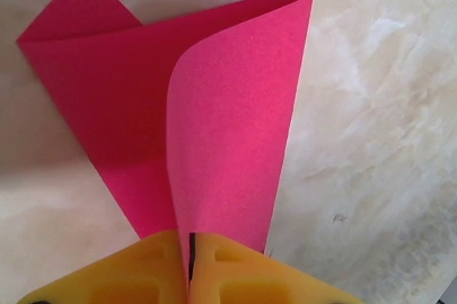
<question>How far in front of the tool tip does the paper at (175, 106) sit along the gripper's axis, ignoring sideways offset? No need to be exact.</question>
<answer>Roughly 1 inch.</answer>
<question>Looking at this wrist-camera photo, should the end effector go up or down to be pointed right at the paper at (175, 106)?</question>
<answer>Up, in the image.</answer>
